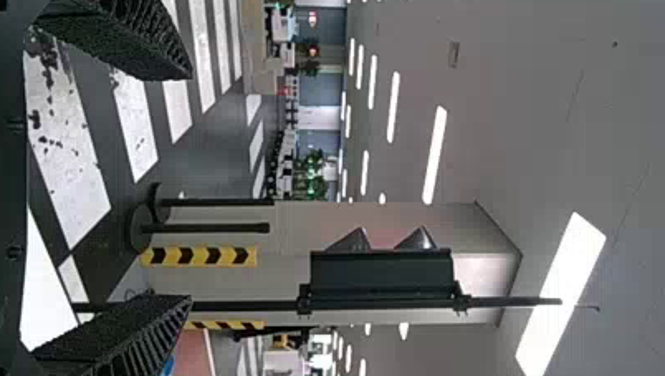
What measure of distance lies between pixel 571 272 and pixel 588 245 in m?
0.207

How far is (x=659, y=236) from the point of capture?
1582 millimetres

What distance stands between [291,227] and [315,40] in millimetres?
12107

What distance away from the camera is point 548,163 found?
7.607ft

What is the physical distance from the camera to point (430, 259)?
5.871 ft

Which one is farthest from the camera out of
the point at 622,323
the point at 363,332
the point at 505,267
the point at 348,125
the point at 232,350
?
the point at 348,125

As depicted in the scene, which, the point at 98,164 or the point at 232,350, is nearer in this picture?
the point at 98,164

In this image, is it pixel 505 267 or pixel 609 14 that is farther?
pixel 505 267

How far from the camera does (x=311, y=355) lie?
1135.4cm

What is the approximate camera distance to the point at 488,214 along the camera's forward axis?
10.093 ft

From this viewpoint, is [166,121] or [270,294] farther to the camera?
[166,121]

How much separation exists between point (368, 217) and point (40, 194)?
2.175 meters

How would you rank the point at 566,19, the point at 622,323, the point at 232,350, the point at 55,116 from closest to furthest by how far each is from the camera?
the point at 55,116 < the point at 622,323 < the point at 566,19 < the point at 232,350

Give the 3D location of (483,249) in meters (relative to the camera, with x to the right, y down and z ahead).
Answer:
(1.107, 0.448, 2.633)

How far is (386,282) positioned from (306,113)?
536.29 inches

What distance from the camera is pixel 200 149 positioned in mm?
3805

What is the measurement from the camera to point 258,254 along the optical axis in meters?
2.526

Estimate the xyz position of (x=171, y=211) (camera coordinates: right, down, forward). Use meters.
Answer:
(-1.353, 0.194, 2.983)

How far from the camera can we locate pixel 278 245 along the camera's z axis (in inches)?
103.09

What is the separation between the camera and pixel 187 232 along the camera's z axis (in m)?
2.385

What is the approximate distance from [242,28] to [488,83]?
435.7 centimetres

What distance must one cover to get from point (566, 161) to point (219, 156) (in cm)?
372.3

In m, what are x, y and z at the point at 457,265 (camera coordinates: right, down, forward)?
(0.896, 0.559, 2.583)
